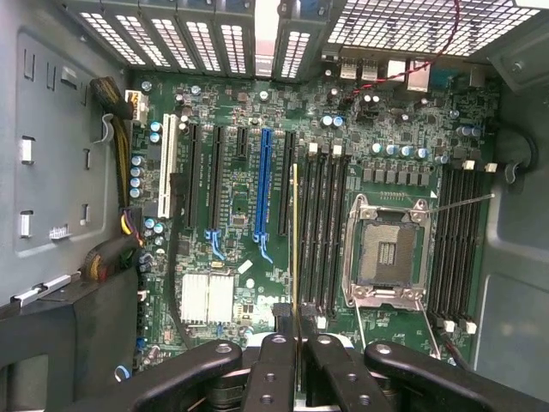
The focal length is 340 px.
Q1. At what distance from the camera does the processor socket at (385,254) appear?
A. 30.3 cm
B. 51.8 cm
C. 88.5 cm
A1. A

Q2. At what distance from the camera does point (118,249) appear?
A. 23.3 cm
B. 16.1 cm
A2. A

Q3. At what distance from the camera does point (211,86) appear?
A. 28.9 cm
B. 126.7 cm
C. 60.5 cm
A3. A

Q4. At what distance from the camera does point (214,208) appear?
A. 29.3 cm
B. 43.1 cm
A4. A

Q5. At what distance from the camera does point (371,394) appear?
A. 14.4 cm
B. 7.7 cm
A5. B

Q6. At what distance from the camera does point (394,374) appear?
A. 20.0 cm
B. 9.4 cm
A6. B

